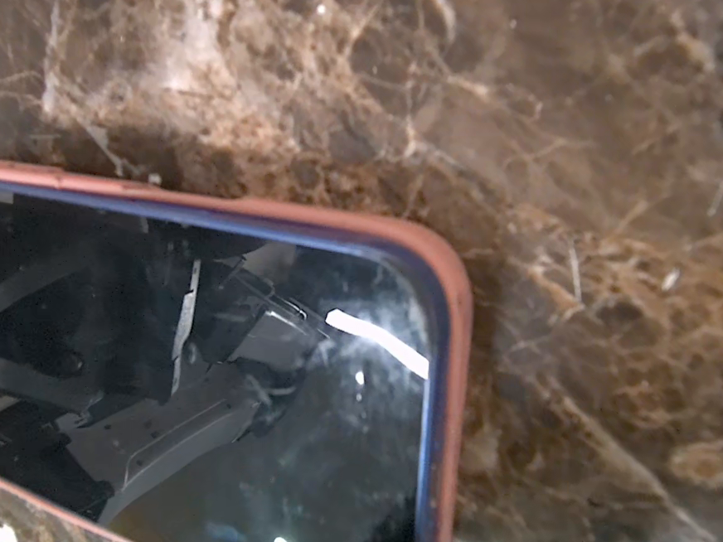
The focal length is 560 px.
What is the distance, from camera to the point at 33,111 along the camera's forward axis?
0.415 feet

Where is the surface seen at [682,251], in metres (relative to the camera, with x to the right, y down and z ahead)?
(0.047, -0.003, 0.078)

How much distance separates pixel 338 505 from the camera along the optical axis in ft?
0.315

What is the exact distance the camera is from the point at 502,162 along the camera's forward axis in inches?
3.40

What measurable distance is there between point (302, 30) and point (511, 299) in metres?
0.055

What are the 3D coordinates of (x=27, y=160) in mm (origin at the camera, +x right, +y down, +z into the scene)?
(-74, -23, 131)

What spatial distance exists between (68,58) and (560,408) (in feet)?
0.378

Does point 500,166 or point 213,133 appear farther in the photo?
point 213,133

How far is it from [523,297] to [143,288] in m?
0.068

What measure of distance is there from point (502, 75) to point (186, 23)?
0.194 feet

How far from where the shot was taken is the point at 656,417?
3.31 inches

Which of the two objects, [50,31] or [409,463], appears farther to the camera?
[50,31]

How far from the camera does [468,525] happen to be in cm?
10.2

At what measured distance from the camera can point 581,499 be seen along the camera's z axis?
0.302ft

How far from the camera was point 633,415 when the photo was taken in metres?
0.085

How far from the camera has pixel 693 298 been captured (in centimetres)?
7.9

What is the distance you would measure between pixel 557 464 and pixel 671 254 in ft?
0.124

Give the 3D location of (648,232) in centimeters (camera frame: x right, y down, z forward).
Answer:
(4.2, -0.5, 7.9)

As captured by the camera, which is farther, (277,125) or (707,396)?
(277,125)

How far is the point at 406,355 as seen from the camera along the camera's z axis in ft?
0.274
